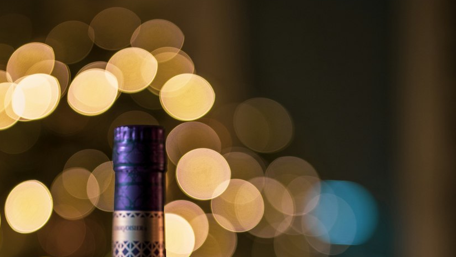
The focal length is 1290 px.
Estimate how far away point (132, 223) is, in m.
0.74
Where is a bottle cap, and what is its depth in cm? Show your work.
Location: (139, 147)
Edge pixels: (114, 143), (164, 150)
Size in pixels = √((164 - 114)² + (150 - 143)²) = 50 px
True size ≈ 2.9 cm
Distance from the camera = focal length · true size / size in pixels = 1290 · 2.9 / 50 = 74.8 cm
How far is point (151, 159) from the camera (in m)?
0.74
